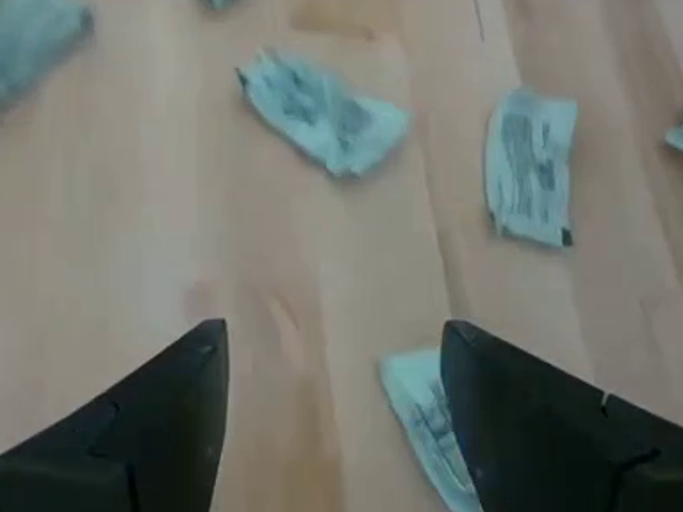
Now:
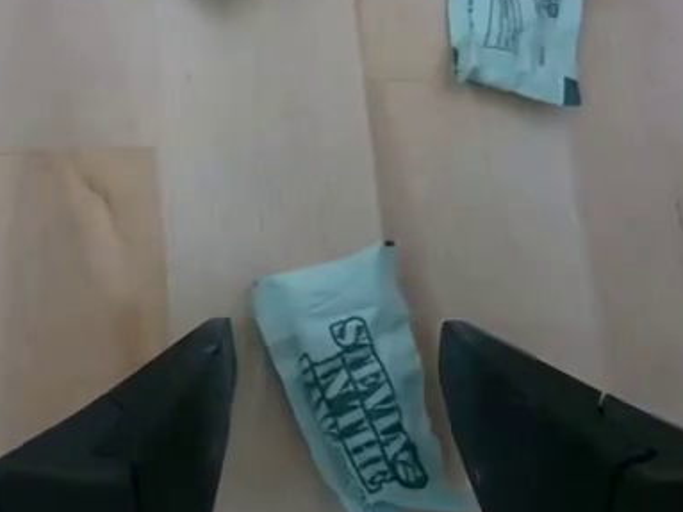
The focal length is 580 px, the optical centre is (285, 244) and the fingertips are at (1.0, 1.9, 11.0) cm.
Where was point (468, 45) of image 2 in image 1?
[500, 211]
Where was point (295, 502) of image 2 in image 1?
[412, 496]
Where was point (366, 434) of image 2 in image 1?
[456, 449]
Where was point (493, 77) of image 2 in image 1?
[517, 231]
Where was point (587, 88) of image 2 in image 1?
[576, 234]
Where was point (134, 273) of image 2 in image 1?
[309, 358]
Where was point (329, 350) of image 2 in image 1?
[429, 400]
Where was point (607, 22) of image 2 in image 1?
[586, 191]
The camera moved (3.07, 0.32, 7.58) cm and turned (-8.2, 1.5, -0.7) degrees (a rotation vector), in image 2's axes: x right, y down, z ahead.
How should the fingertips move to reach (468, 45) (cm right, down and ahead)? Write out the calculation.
Same point in image 1: (500, 211)
Lens distortion: small
With the camera's turn undone = (500, 211) rotated by (8.2, -1.5, 0.7) degrees = (488, 130)
Parallax in y = 130 - 45 = 85 px
Pixels from centre = 130 - 244 = -114 px
Depth = (focal length * move down - pixels from centre * move ahead) / parallax = (580 * 0.32 - (-114) * 7.58) / 85 = (185.6 - (-864.12)) / 85 = 1049.72 / 85 = 12.3 cm
Right of the camera = (x - centre x) * depth / focal length = (468 - 285) * 12.3 / 580 = 3.9 cm
Down from the camera = (y - centre y) * depth / focal length = (45 - 244) * 12.3 / 580 = -4.2 cm
From the fingertips = (right, down, depth) - fingertips = (3.9, -4.2, 12.3) - (1.0, 1.9, 11.0) = (2.9, -6.1, 1.3) cm
Would the fingertips close on that exact spot? no
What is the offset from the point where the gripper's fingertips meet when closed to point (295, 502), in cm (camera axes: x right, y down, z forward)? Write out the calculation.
Same point in image 1: (412, 496)
Lens distortion: small
With the camera's turn undone = (412, 496) rotated by (8.2, -1.5, 0.7) degrees = (388, 403)
Parallax in y = 403 - 502 = -99 px
Pixels from centre = 403 - 244 = 159 px
Depth = (focal length * move down - pixels from centre * move ahead) / parallax = (580 * 0.32 - 159 * 7.58) / (-99) = (185.6 - 1205.22) / (-99) = -1019.62 / (-99) = 10.3 cm
Right of the camera = (x - centre x) * depth / focal length = (295 - 285) * 10.3 / 580 = 0.2 cm
Down from the camera = (y - centre y) * depth / focal length = (502 - 244) * 10.3 / 580 = 4.6 cm
From the fingertips = (right, down, depth) - fingertips = (0.2, 4.6, 10.3) - (1.0, 1.9, 11.0) = (-0.8, 2.7, -0.7) cm
Would the fingertips close on that exact spot? no
